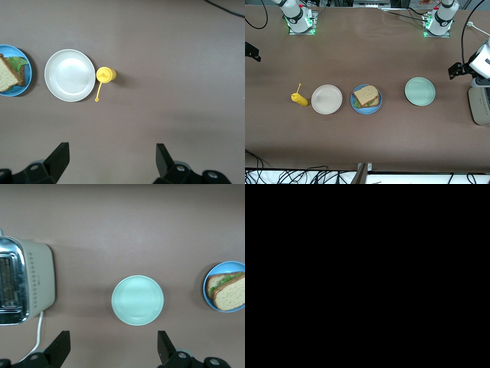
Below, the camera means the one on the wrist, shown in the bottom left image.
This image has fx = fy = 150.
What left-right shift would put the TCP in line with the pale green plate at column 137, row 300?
65 mm right.

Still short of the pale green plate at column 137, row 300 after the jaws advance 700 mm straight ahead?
No.

